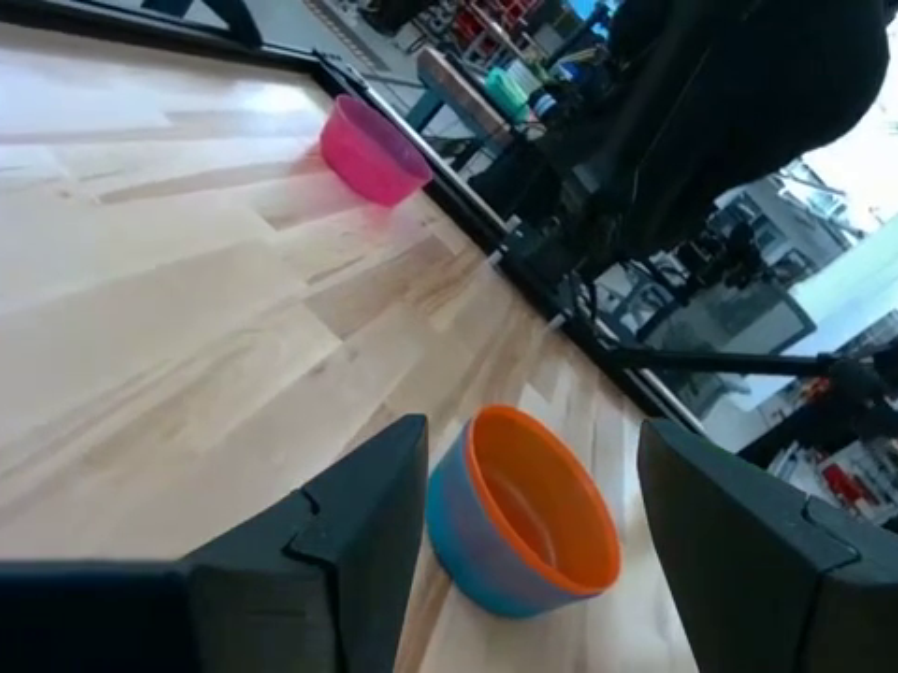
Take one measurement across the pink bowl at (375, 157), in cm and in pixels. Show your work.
Real size: about 10.4 cm
Opposite edges: (329, 114), (408, 193)
Apparent size = sqrt((408 - 329)^2 + (193 - 114)^2) = 112 px
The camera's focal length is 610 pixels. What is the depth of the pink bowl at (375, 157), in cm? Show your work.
Distance = focal length * real size / apparent size = 610 * 10.4 / 112 = 56.6 cm
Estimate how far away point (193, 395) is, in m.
0.287
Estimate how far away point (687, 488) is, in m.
0.084
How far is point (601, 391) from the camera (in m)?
0.713
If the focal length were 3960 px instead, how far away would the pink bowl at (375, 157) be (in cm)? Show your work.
Distance = focal length * real size / apparent size = 3960 * 10.4 / 112 = 367.7 cm
